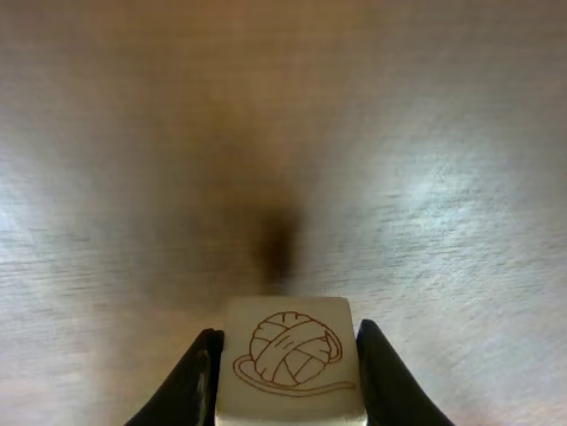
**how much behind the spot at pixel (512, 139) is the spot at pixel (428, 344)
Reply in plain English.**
The offset in depth of the spot at pixel (428, 344) relative to the spot at pixel (512, 139) is 49 mm.

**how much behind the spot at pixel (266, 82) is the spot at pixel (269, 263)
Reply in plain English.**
The offset in depth of the spot at pixel (269, 263) relative to the spot at pixel (266, 82) is 30 mm.

